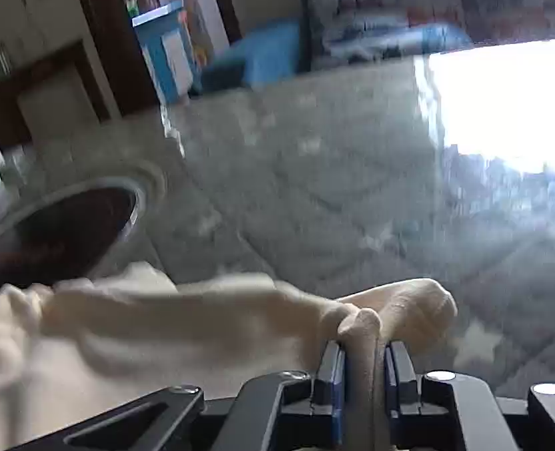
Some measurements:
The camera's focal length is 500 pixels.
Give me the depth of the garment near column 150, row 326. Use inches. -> 8.2 inches.
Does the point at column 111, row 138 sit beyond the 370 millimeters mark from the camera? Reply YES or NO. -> YES.
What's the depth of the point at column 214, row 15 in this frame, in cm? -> 433.6 centimeters.
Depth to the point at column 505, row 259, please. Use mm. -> 220 millimeters.
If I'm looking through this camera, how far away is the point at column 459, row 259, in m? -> 0.230 meters.
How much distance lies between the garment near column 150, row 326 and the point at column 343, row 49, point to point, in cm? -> 164.9 centimeters.
